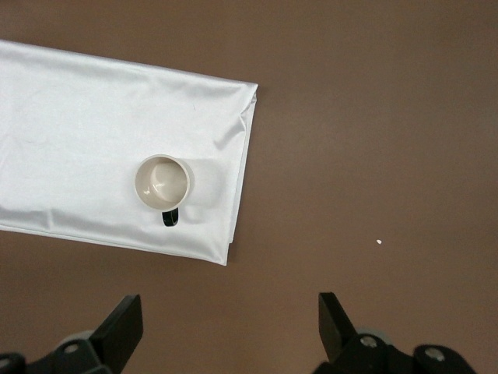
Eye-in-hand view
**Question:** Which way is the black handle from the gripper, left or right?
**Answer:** left

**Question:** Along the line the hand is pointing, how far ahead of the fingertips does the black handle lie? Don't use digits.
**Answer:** thirty-seven centimetres

